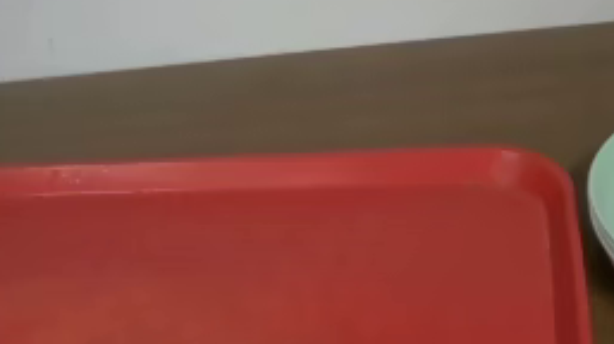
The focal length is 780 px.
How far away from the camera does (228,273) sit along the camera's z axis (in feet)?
1.338

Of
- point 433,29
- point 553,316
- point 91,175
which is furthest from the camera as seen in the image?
point 433,29

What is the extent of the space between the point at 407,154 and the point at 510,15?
0.219 metres

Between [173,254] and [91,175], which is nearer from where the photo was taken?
[173,254]

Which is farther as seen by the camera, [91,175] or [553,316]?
[91,175]

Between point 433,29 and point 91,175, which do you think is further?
point 433,29

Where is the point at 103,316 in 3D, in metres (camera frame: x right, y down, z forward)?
(-0.098, 0.070, 0.398)

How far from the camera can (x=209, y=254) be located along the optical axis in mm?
423

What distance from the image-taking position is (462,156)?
1.431ft

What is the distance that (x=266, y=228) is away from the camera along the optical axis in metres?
0.434

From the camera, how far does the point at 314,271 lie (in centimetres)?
39.4

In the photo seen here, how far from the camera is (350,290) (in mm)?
378

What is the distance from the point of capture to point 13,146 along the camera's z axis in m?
0.586

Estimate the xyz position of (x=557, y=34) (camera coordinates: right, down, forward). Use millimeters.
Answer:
(196, -107, 583)

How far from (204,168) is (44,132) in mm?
178

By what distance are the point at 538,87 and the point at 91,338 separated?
32.3 centimetres

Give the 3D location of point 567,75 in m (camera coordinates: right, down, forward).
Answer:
(0.182, -0.067, 0.524)

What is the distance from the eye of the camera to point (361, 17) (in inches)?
24.47

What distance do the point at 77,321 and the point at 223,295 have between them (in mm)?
72

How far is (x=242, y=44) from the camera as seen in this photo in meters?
0.651

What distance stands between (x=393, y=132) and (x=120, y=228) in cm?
17.7

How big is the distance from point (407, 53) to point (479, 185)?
0.201m

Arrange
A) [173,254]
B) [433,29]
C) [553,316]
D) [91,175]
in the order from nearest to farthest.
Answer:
[553,316] < [173,254] < [91,175] < [433,29]
